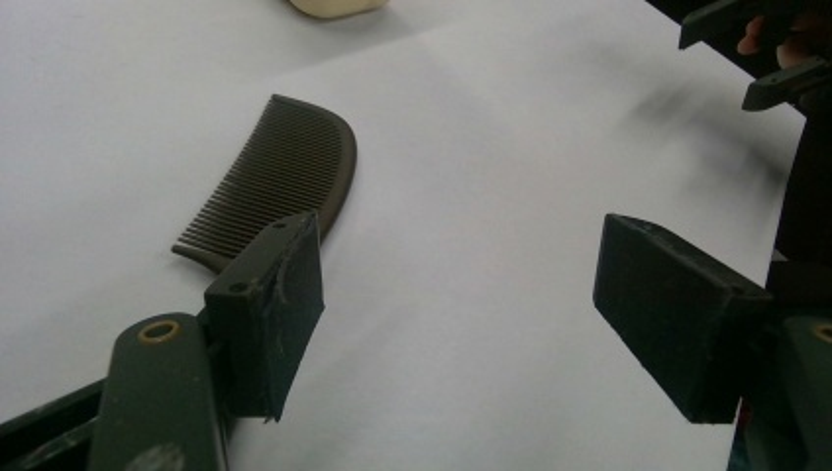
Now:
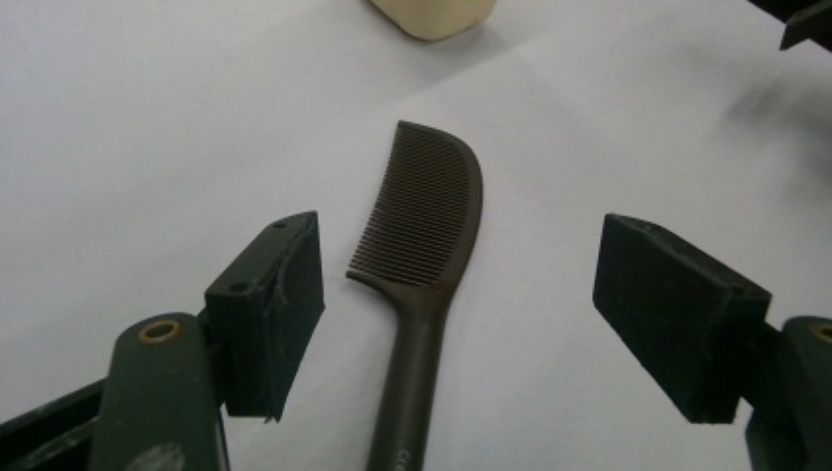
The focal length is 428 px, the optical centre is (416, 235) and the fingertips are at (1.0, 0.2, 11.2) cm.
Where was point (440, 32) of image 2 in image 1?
[333, 10]
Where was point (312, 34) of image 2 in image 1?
[188, 2]
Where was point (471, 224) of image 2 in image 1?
[334, 201]
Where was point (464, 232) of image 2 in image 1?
[323, 208]
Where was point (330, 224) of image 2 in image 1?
[171, 198]
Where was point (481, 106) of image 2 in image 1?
[372, 87]
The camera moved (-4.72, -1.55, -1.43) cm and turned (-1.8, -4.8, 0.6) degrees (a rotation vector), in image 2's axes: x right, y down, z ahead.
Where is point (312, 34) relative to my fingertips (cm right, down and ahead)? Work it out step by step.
Match in image 1: (188, 2)
Lens distortion: small
Without the rotation = (188, 2) rotated by (1.8, 4.8, -0.6) degrees = (226, -4)
Disparity in x = 226 - 312 = -86 px
Pixels from centre = 226 - 416 = -190 px
Depth = (focal length * move right - pixels from centre * move ahead) / disparity = (428 * (-4.72) - (-190) * (-1.43)) / (-86) = (-2020.16 - 271.7) / (-86) = -2291.86 / (-86) = 26.6 cm
Right of the camera = (x - centre x) * depth / focal length = (312 - 416) * 26.6 / 428 = -6.5 cm
Down from the camera = (y - centre y) * depth / focal length = (34 - 235) * 26.6 / 428 = -12.5 cm
Offset = (right, down, depth) - fingertips = (-6.5, -12.5, 26.6) - (1.0, 0.2, 11.2) = (-7.5, -12.7, 15.4) cm
Between the fingers? no
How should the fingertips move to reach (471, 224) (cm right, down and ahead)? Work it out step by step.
Match in image 1: (334, 201)
Lens distortion: small
Without the rotation = (334, 201) rotated by (1.8, 4.8, -0.6) degrees = (370, 189)
Disparity in x = 370 - 471 = -101 px
Pixels from centre = 370 - 416 = -46 px
Depth = (focal length * move right - pixels from centre * move ahead) / disparity = (428 * (-4.72) - (-46) * (-1.43)) / (-101) = (-2020.16 - 65.78) / (-101) = -2085.94 / (-101) = 20.7 cm
Right of the camera = (x - centre x) * depth / focal length = (471 - 416) * 20.7 / 428 = 2.7 cm
Down from the camera = (y - centre y) * depth / focal length = (224 - 235) * 20.7 / 428 = -0.5 cm
Offset = (right, down, depth) - fingertips = (2.7, -0.5, 20.7) - (1.0, 0.2, 11.2) = (1.7, -0.7, 9.5) cm
Between the fingers? no
